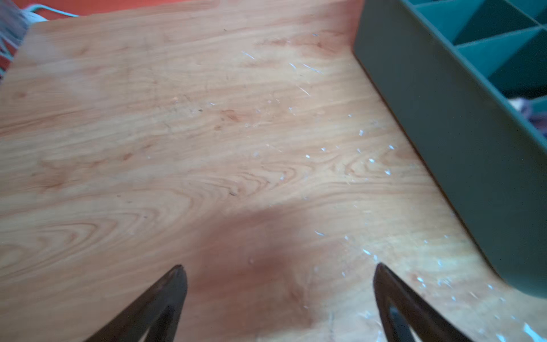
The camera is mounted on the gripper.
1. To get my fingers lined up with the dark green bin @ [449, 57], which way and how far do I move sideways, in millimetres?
right: 128
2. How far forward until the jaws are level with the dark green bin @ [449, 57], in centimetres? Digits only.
9.5
